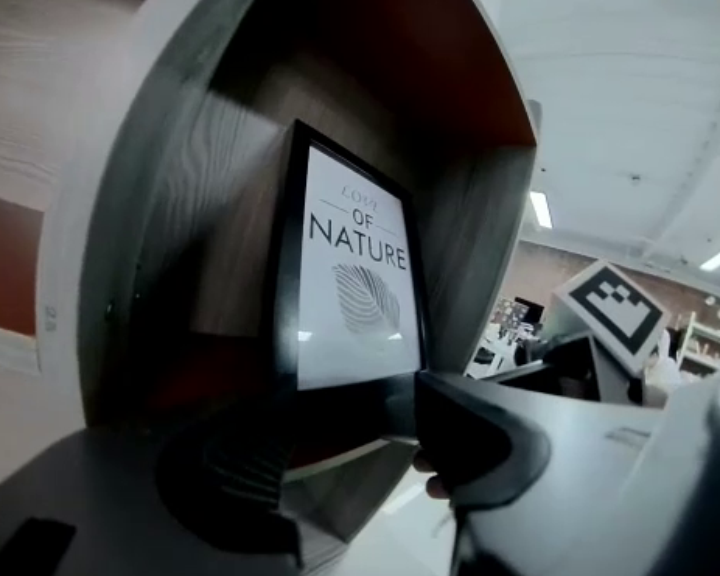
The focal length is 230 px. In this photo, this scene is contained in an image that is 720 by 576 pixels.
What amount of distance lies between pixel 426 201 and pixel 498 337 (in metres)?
2.23

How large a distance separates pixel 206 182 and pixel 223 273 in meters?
0.07

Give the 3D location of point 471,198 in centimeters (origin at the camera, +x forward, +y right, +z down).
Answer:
(22.5, 12.0, -9.3)

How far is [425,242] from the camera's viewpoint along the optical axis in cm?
26.2

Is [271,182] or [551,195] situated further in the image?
[551,195]

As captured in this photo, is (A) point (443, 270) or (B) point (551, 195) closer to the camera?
(A) point (443, 270)

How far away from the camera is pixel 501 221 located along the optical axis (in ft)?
0.66

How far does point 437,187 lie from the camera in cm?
25.7

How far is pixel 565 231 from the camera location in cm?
342.8

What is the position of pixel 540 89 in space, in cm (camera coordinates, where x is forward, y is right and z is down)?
(121.4, 147.2, -152.4)

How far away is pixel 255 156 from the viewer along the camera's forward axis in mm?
154

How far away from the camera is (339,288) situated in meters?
0.15

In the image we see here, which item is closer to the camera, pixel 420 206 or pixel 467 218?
pixel 467 218

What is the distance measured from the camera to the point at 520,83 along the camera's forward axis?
12.0cm

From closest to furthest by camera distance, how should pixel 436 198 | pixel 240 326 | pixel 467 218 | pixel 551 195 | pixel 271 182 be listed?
pixel 271 182 < pixel 240 326 < pixel 467 218 < pixel 436 198 < pixel 551 195

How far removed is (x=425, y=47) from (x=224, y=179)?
180 millimetres

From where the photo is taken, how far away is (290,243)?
0.14 metres

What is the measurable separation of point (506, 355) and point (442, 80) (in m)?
2.23

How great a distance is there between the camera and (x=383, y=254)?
19.0 centimetres

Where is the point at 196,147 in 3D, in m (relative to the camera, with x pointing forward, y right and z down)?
(0.125, -0.115, -0.097)

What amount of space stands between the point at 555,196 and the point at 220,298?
4.04 metres

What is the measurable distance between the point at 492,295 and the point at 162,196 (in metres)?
0.28

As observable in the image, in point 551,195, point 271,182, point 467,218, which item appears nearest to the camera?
point 271,182
